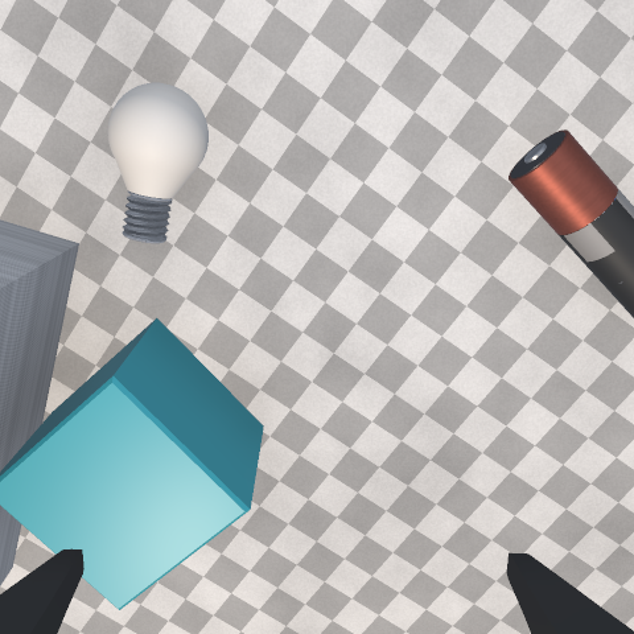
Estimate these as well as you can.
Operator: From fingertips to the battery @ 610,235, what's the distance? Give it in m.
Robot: I estimate 0.128 meters.
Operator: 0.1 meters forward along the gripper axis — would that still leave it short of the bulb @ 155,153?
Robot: no
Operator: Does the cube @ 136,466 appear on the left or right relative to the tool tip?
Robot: Left, judging by the image.
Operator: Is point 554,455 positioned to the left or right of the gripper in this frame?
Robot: Right, as far as I can tell.
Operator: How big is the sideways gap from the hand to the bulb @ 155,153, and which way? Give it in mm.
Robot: Should be 39 millimeters to the left.
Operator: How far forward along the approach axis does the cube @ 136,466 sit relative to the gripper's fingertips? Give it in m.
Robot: 0.027 meters or so.
